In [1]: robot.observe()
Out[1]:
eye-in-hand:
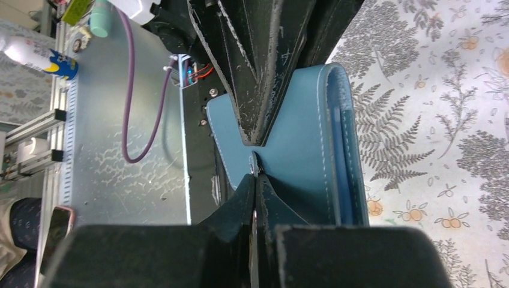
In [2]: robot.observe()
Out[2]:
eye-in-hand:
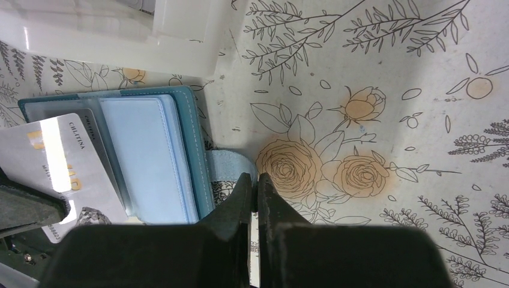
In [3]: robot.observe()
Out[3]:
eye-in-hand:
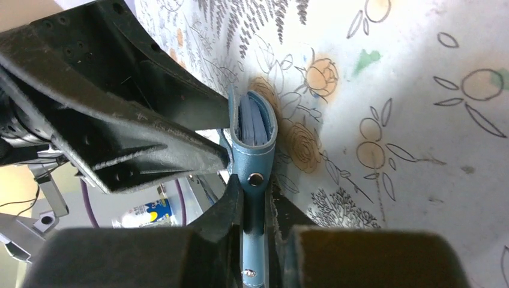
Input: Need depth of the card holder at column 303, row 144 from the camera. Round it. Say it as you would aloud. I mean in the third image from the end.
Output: eleven centimetres
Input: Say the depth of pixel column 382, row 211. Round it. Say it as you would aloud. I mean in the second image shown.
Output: fifteen centimetres
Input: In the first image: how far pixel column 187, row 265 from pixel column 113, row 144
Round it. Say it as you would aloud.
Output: sixty centimetres
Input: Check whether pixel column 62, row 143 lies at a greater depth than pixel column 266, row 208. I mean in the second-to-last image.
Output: yep
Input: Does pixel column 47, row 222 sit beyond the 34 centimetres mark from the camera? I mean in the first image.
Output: yep
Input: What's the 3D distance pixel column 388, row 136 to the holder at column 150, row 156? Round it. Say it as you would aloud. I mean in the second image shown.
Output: fourteen centimetres
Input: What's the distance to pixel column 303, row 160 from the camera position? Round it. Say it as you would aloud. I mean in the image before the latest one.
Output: fifteen centimetres
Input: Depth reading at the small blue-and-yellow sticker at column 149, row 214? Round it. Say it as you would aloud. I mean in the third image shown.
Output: seventy-six centimetres
